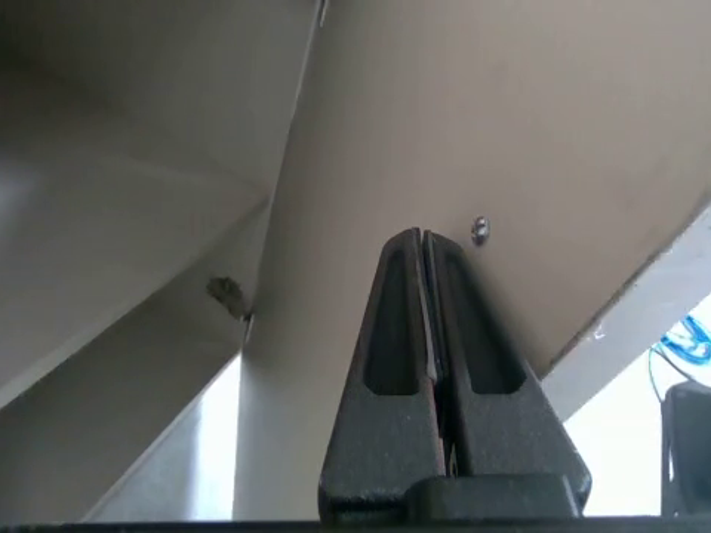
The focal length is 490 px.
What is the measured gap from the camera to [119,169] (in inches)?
18.19

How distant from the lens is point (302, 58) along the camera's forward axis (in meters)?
0.426

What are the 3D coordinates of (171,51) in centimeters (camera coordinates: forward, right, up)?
(47.2, -17.5, 20.5)

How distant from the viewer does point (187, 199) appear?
0.466 metres

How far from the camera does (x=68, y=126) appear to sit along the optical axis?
0.484 metres

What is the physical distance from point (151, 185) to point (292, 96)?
0.155m

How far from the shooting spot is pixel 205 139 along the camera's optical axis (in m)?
0.511

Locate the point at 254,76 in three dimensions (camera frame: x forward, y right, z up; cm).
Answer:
(45.3, -9.3, 17.6)

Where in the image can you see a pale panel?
[582, 133]

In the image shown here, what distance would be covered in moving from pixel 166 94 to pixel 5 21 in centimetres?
18.8

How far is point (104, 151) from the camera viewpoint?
18.69 inches

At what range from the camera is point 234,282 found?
1.973 feet

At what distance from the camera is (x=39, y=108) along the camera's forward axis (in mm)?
490

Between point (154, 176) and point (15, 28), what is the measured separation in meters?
0.231
